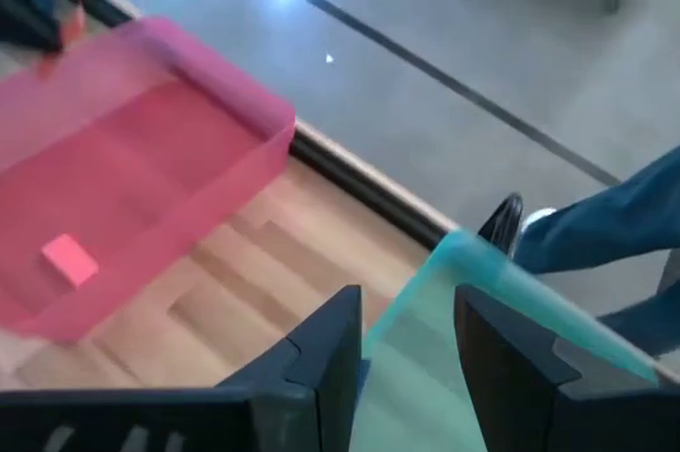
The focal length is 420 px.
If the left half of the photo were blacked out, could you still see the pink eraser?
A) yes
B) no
B

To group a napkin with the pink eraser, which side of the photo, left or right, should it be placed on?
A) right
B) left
B

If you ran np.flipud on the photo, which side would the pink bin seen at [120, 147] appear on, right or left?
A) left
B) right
A

